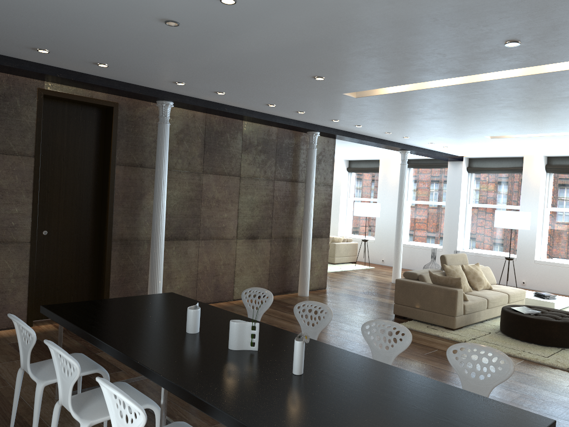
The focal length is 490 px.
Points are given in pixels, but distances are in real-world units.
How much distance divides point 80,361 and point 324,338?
3.26 m

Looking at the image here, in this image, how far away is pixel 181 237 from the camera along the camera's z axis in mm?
7207

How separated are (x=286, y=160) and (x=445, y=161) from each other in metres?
5.99

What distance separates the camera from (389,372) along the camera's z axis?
283 centimetres

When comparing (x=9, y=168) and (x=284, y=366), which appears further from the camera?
(x=9, y=168)

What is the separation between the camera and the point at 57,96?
5.88 meters

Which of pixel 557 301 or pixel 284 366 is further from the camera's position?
pixel 557 301

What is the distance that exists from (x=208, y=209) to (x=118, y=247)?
150cm

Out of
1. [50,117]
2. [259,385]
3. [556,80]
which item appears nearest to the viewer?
[259,385]

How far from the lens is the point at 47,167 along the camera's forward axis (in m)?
6.08

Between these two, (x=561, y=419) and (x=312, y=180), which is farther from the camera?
(x=312, y=180)

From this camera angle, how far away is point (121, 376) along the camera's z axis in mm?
4459

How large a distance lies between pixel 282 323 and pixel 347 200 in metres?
8.95

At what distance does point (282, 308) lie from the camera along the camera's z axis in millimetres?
7605

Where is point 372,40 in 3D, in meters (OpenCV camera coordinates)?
(0.70, -1.38, 3.93)

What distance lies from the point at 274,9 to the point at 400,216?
7.87 metres

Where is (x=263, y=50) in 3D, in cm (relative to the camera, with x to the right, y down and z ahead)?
(-19, -145, 439)

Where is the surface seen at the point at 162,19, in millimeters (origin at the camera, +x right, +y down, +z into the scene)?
(-926, -1474, 3740)

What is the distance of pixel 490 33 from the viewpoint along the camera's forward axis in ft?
11.9

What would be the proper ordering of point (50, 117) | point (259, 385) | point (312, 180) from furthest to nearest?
point (312, 180) > point (50, 117) > point (259, 385)

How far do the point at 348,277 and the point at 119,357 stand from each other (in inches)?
343

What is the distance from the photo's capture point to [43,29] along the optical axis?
4.17 m

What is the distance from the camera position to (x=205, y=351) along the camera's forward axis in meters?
3.01
